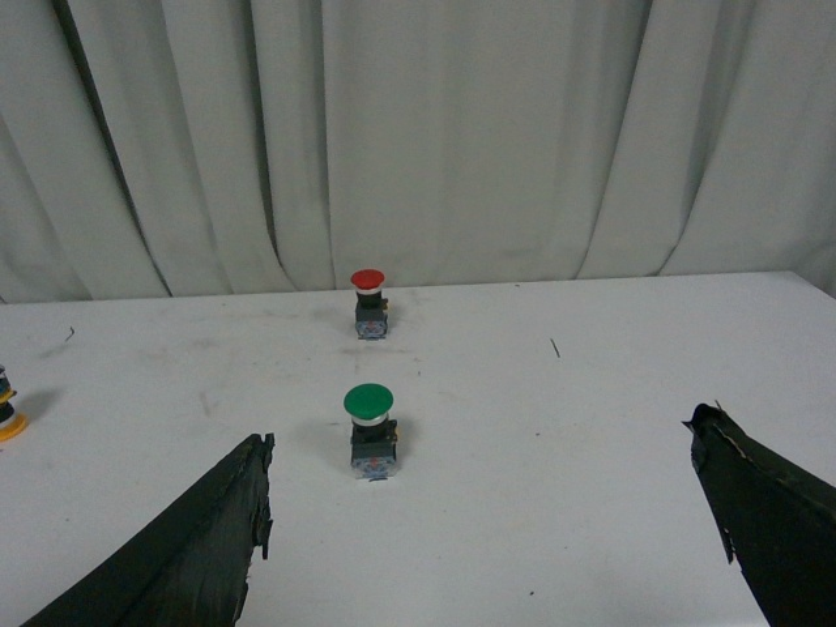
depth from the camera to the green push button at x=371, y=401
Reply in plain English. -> I'd say 407 mm.
